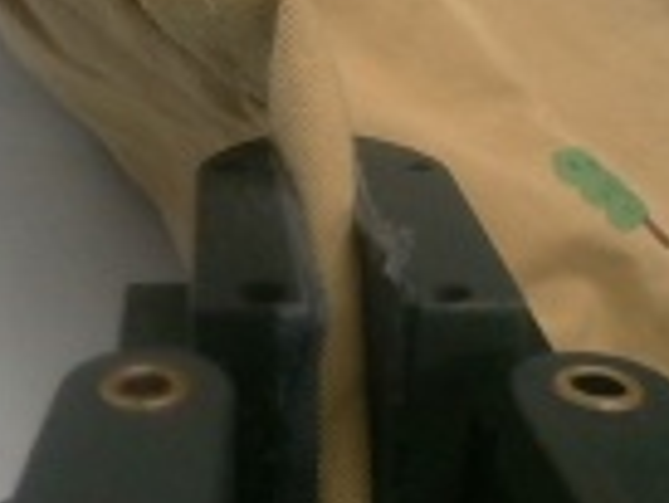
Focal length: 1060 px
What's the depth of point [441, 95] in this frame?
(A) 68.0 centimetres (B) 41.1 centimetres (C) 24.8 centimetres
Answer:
C
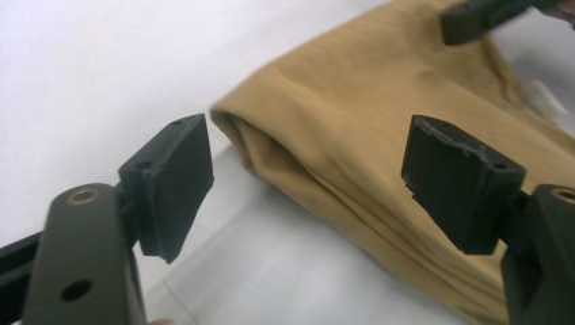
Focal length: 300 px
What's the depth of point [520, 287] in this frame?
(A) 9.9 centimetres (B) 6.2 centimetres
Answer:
B
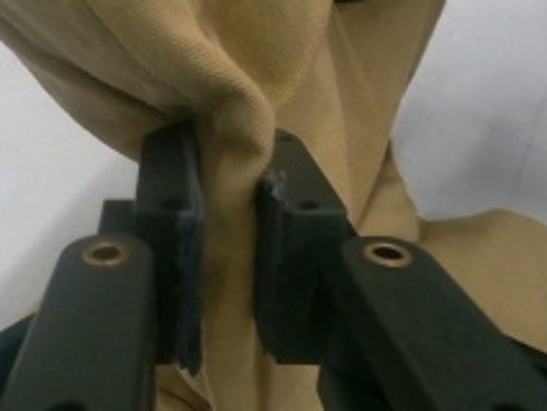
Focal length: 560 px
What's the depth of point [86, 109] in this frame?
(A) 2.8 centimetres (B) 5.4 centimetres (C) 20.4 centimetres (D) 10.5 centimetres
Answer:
D
